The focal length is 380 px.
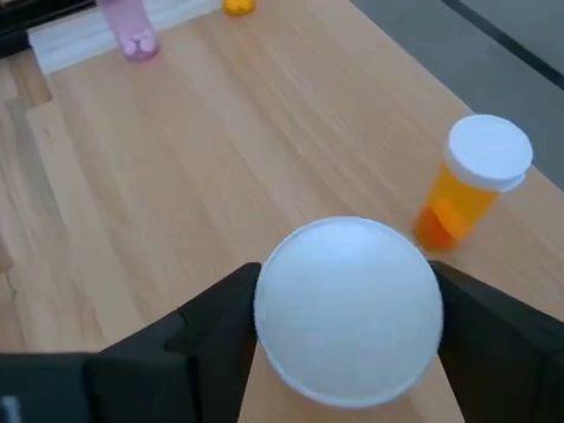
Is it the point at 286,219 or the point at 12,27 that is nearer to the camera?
the point at 286,219

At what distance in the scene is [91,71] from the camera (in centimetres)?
23.8

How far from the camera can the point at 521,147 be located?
0.115 m

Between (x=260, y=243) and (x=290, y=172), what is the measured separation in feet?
0.133

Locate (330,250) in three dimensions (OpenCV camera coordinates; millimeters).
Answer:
(12, 9, 90)

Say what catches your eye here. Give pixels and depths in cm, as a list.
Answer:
- white cap (348, 309): 8.5 cm

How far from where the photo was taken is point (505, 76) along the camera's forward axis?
1.576 metres

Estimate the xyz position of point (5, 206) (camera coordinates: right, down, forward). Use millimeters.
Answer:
(-261, -5, 376)

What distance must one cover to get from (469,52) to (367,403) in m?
1.945

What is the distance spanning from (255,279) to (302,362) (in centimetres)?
2.3

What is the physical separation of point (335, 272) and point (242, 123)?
0.449ft

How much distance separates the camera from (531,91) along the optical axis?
5.013ft

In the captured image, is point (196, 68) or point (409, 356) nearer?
point (409, 356)

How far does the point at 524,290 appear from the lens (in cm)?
14.9

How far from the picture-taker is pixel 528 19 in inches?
69.00

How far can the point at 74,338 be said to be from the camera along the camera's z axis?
0.308 metres

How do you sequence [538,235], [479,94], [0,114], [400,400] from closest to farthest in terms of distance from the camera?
[400,400], [538,235], [0,114], [479,94]

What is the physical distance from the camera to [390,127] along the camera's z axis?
19.7 centimetres
